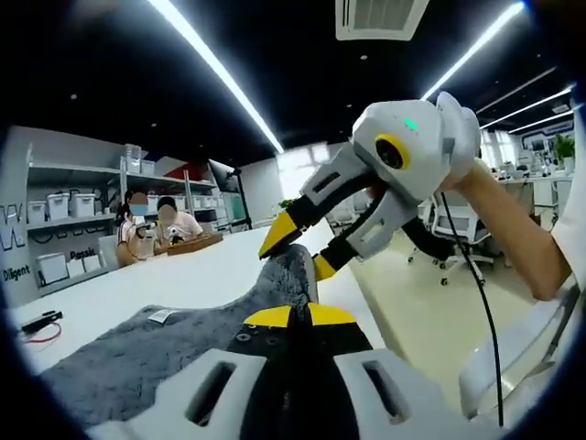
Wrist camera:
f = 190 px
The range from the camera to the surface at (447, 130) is 84 mm.
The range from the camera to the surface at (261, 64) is 1844 mm.
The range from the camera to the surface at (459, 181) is 155 mm.
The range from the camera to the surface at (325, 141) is 4772 mm.
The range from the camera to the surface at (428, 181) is 101 mm.
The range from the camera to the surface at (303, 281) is 136 mm.
